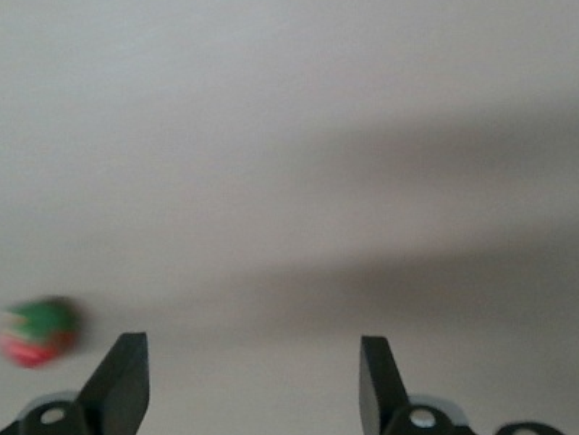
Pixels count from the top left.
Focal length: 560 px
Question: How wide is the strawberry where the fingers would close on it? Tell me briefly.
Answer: Somewhere near 0.041 metres.

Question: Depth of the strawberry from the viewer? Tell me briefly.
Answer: 0.271 metres, roughly.

